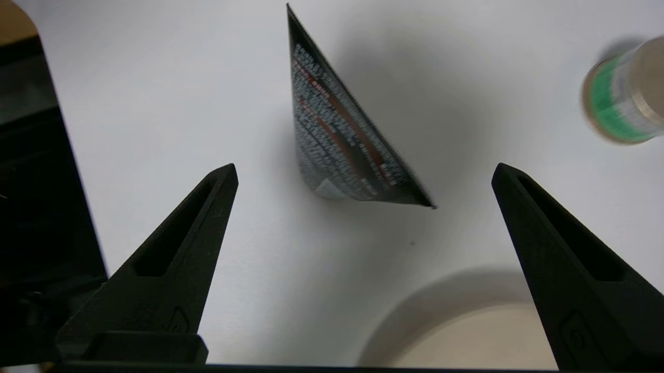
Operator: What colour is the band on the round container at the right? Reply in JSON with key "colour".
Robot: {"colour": "green"}
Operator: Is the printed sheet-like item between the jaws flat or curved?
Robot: It is curved.
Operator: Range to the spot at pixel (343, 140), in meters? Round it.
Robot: About 0.13 metres.
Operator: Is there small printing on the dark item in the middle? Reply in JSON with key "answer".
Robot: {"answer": "yes"}
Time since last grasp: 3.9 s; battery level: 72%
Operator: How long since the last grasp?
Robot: It has been 3.9 s since the last grasp.
